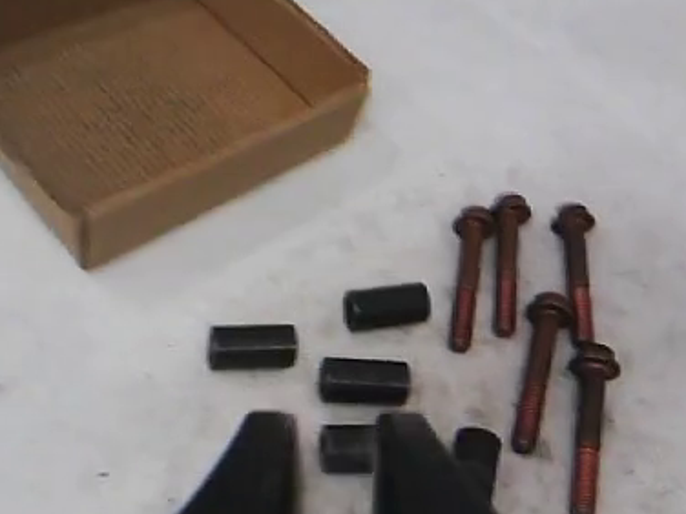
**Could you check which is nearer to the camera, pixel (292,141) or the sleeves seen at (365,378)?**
The sleeves seen at (365,378).

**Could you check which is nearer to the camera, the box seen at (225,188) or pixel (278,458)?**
Pixel (278,458).

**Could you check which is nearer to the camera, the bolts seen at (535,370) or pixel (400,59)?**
The bolts seen at (535,370).

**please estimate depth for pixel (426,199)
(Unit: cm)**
Roughly 44.0 centimeters.

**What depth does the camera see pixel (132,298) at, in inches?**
Roughly 14.7 inches.

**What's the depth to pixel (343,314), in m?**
Roughly 0.387 meters.

